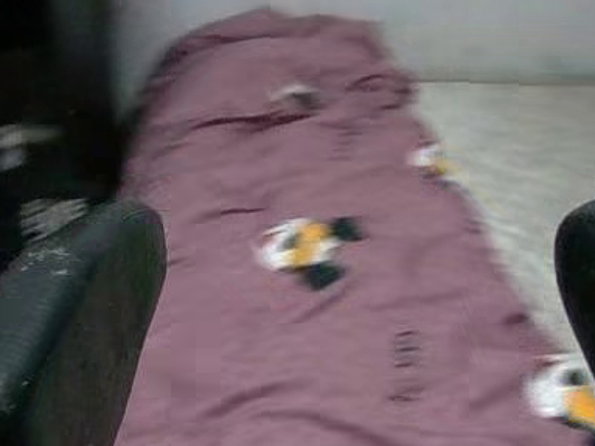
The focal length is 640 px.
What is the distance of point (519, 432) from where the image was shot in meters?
0.525

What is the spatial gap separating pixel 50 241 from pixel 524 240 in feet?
2.702

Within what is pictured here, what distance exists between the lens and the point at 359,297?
0.688 meters

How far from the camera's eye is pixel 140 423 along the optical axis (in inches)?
21.57

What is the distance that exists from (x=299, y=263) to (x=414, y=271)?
13.4 cm

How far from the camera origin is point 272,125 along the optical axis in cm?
104.6

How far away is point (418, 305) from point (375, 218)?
0.181 m

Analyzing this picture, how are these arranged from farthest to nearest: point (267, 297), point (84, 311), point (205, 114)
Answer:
point (205, 114) > point (267, 297) > point (84, 311)

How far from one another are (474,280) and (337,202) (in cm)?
22.8

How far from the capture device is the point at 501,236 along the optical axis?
83.8cm

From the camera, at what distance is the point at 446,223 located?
0.825 meters

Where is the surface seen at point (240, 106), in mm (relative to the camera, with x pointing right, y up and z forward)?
(-97, 197, 1066)

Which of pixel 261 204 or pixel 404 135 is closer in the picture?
pixel 261 204

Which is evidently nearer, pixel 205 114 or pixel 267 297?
pixel 267 297

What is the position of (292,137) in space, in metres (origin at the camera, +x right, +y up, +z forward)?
(-0.007, 0.138, 1.018)

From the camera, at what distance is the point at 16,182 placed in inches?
42.06

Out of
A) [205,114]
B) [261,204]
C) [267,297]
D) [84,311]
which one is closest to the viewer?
[84,311]

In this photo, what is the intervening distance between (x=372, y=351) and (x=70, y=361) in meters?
0.567

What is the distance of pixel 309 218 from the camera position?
32.35 inches

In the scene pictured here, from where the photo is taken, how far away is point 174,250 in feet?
2.508

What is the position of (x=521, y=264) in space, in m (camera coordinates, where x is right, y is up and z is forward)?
(0.280, -0.053, 0.781)

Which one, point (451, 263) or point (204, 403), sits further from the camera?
point (451, 263)

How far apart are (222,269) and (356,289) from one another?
157 mm
